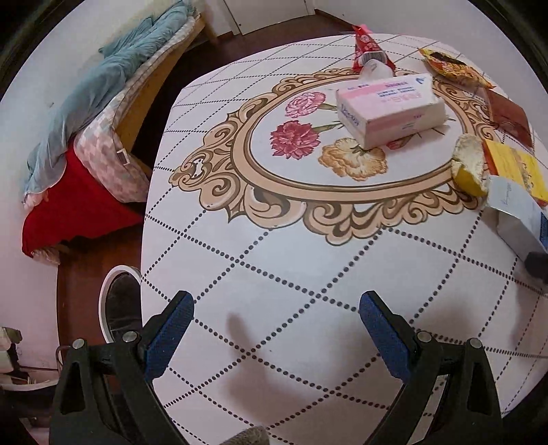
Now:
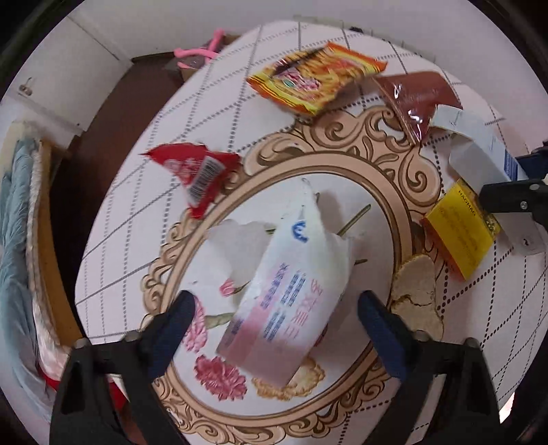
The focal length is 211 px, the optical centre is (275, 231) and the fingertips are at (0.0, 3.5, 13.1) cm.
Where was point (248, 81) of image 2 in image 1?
[417, 48]
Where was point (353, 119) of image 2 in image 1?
[464, 95]
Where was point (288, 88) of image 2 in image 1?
[436, 61]
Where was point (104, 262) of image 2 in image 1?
[252, 67]
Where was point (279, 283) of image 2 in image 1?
[400, 84]
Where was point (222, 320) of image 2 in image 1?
[334, 108]
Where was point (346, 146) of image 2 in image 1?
[454, 98]
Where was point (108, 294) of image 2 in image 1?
[236, 81]
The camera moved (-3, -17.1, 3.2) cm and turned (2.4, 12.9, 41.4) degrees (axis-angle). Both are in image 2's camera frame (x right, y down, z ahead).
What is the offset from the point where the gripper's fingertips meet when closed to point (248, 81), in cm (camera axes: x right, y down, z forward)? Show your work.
In image 1: (417, 48)
Lens distortion: too large to triangulate
Depth by eye ≈ 15.1 cm
Right of the camera ≈ -2.4 cm
Down from the camera ≈ -13.4 cm
From the fingertips = (right, down, depth) - fingertips = (-2.4, -13.4, 15.1) - (0.0, 3.5, 13.1) = (-2.4, -16.9, 2.0) cm
Between the fingers? no
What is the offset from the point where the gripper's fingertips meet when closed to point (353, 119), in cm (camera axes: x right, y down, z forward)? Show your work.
In image 1: (464, 95)
Lens distortion: too large to triangulate
Depth by eye ≈ 14.2 cm
Right of the camera ≈ 6.2 cm
Down from the camera ≈ -8.9 cm
From the fingertips = (right, down, depth) - fingertips = (6.2, -8.9, 14.2) - (0.0, 3.5, 13.1) = (6.2, -12.4, 1.1) cm
Between the fingers? no
